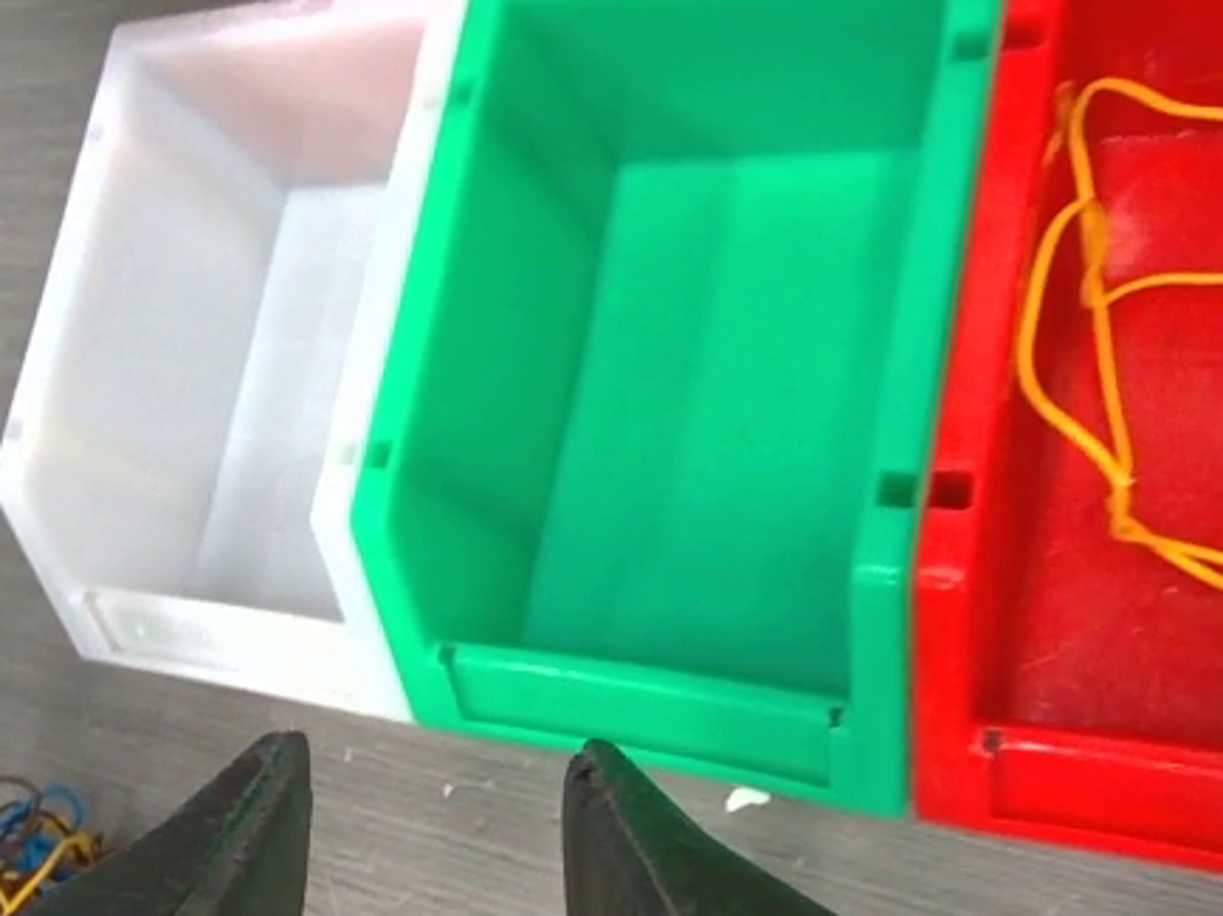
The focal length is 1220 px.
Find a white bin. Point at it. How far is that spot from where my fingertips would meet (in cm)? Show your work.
Where the fingertips would meet: pixel (428, 766), depth ≈ 14.9 cm
White bin: pixel (240, 221), depth ≈ 39.3 cm
Ahead = object depth − fingertip depth = 39.3 − 14.9 = 24.4 cm
Right of the fingertips ≈ -6.5 cm
Down from the fingertips ≈ -14.6 cm
Straight-line distance = √(ahead² + right² + down²) = √(24.4² + (-6.5)² + (-14.6)²) = 29.2 cm
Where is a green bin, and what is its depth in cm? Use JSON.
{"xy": [638, 503], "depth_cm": 32.6}
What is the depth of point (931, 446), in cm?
21.7
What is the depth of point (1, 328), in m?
0.469
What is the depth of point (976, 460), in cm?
21.2
